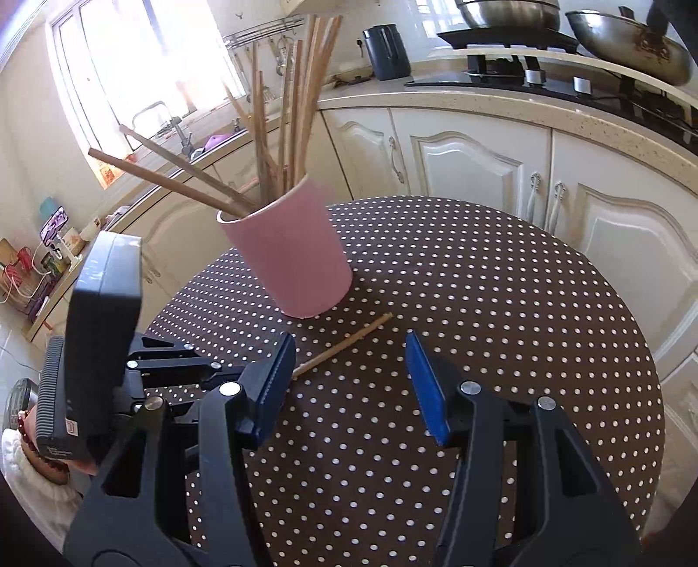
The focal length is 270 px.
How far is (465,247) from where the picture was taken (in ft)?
0.772

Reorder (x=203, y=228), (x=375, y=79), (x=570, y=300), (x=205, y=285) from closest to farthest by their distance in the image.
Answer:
(x=570, y=300), (x=205, y=285), (x=203, y=228), (x=375, y=79)

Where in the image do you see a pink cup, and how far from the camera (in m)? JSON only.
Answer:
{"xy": [291, 257], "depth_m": 0.189}

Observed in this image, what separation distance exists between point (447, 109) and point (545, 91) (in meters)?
0.196

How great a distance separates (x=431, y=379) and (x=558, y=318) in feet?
0.476

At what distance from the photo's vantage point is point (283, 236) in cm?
17.8

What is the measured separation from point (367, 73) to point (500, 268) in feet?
4.370

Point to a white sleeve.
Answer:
(29,488)

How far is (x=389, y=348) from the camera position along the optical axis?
0.621ft

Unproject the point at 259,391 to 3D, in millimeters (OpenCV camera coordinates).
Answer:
(-29, 39, 76)

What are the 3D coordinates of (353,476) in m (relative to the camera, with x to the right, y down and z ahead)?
(0.002, 0.126, 0.128)

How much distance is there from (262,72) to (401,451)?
1.572 metres

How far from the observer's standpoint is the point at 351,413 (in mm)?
161

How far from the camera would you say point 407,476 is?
11.9 centimetres

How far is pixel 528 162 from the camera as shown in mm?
340

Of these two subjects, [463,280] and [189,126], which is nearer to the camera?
[463,280]

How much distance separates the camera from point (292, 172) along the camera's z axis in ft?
0.623

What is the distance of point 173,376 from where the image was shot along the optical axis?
0.439 feet

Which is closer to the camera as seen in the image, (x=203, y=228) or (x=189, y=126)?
(x=203, y=228)
